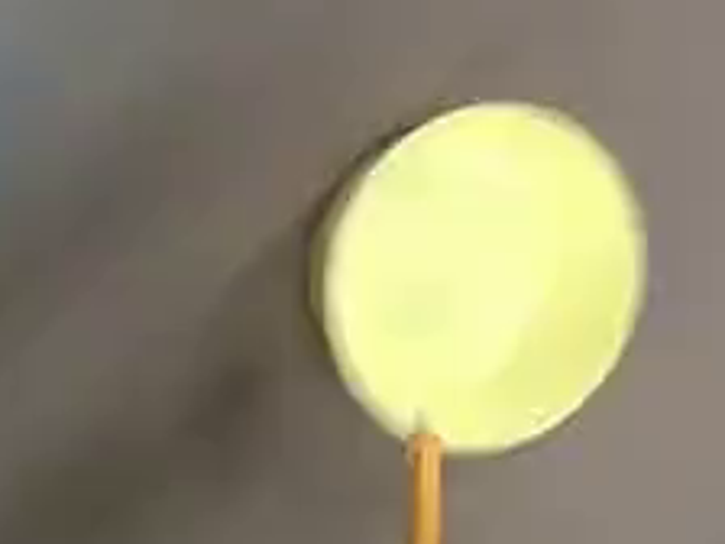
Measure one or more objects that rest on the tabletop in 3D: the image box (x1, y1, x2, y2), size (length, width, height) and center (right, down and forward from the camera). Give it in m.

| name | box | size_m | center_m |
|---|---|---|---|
| yellow round lid | [317, 104, 644, 453] | [0.117, 0.108, 0.044] | [0.040, 0.004, 0.444] |

